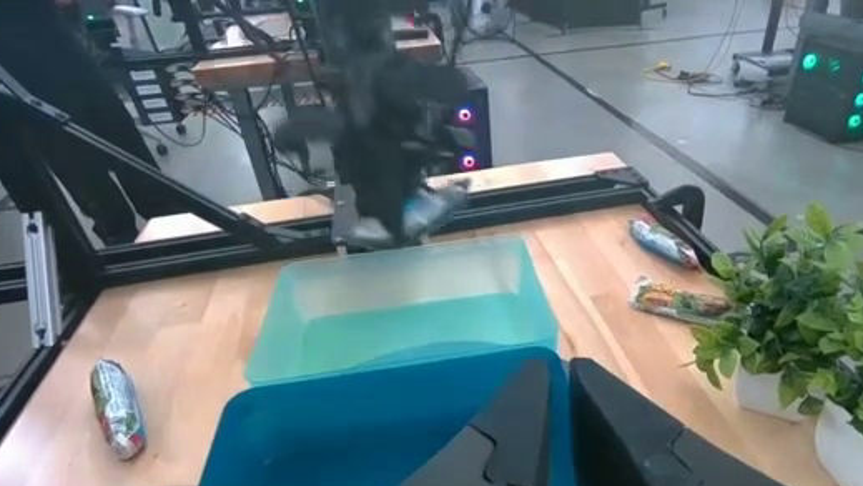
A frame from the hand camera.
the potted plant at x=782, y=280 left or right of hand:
right
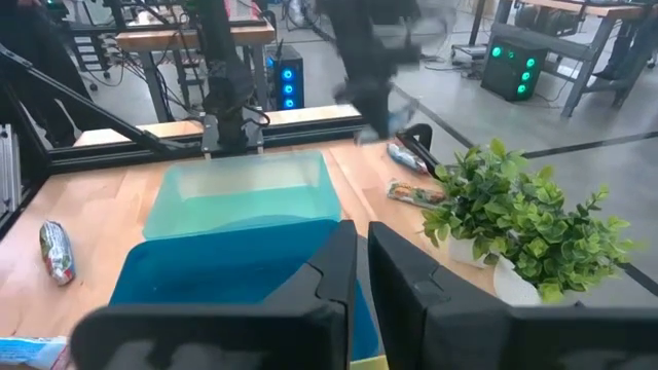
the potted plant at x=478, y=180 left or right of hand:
right
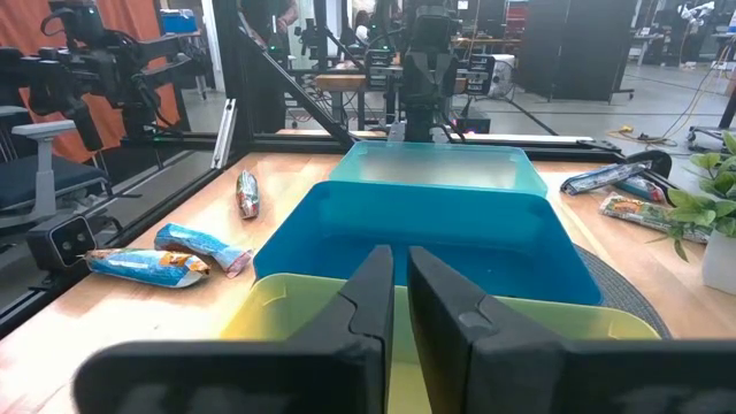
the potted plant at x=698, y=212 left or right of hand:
right
